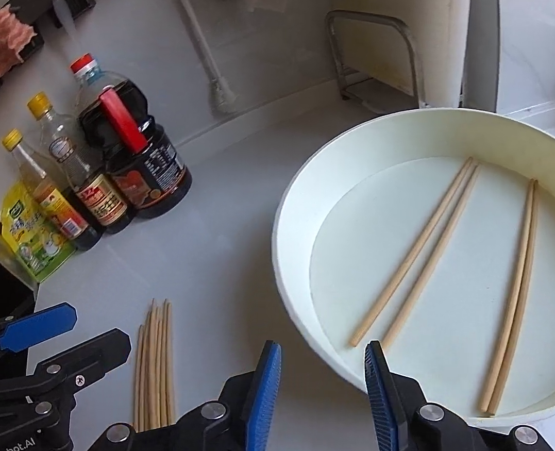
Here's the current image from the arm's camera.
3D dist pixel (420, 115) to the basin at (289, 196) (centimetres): 16
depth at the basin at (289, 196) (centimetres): 25
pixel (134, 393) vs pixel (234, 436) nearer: pixel (234, 436)
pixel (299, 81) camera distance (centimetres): 49
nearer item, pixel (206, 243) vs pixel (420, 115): pixel (420, 115)
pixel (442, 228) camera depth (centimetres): 25
